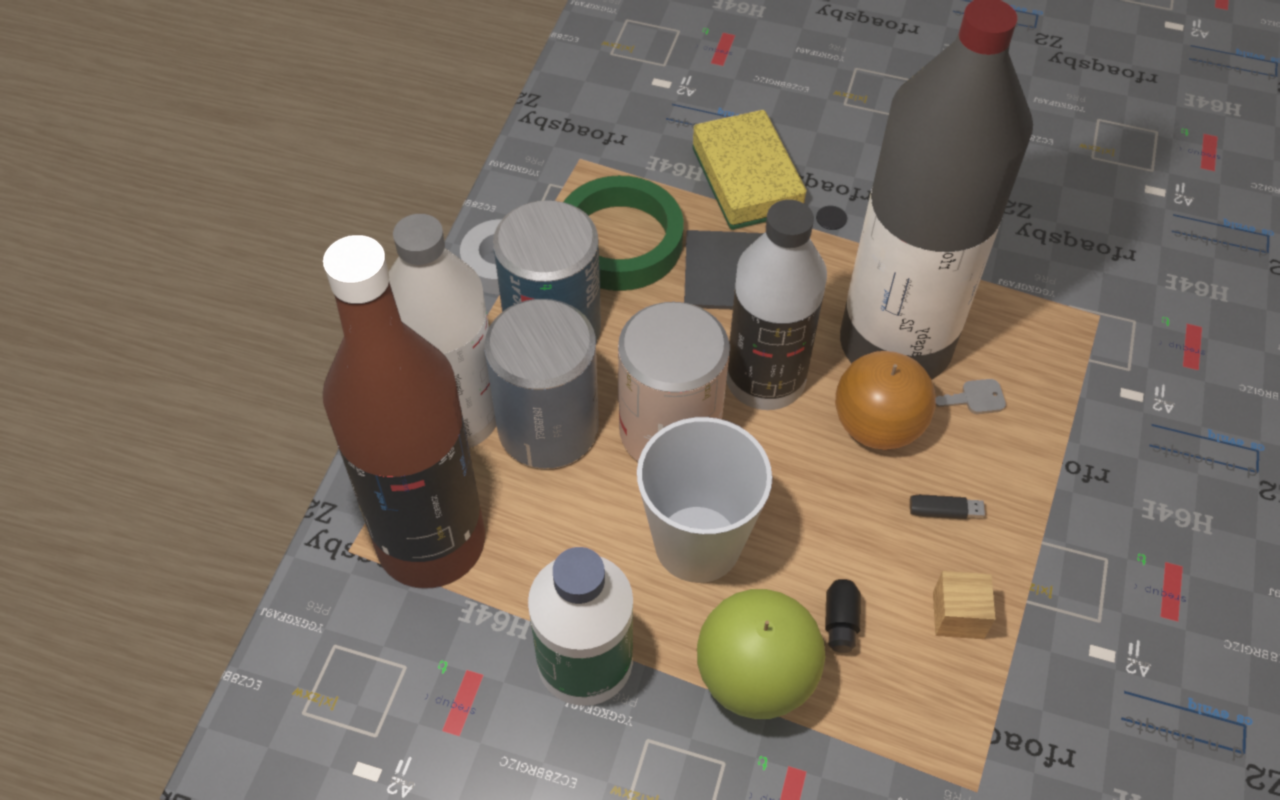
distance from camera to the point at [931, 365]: 38 inches
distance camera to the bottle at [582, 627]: 30 inches
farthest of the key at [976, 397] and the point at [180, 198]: the point at [180, 198]
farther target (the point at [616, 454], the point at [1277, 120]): the point at [1277, 120]
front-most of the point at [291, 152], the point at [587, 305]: the point at [587, 305]
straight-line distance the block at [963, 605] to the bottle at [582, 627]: 10 inches
